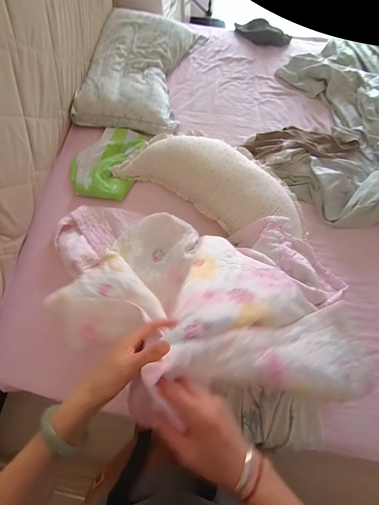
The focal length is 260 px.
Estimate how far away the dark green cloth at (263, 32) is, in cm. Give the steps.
Edges: (234, 23), (291, 38)
True size ≈ 29.4 cm
Size in the image = √((291 - 234)² + (38 - 23)²) = 59 px
Distance = focal length × true size / size in the image = 260 × 29.4 / 59 = 129.6 cm
